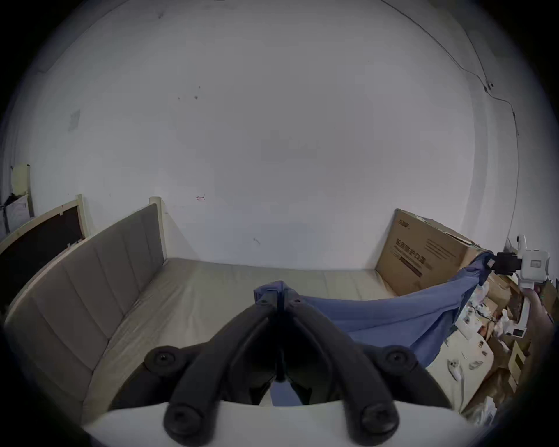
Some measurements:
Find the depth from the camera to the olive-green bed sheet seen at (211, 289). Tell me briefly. Around 72.7 centimetres.
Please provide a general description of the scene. A blue cloth is stretched between the dark gripper in the foreground and another gripper at the right. Behind it is a pale bed surface with a padded panel on the left, set against a plain, light-coloured wall. A cardboard box and assorted clutter are visible on the right.
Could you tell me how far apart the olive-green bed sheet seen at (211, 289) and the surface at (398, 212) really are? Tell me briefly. That's roughly 126.5 centimetres.
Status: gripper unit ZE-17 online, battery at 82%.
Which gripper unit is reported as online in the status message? The gripper unit reported as online is ZE-17.
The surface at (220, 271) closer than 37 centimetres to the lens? no
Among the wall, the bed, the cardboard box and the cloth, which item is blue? Cloth
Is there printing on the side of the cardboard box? Yes, there is.
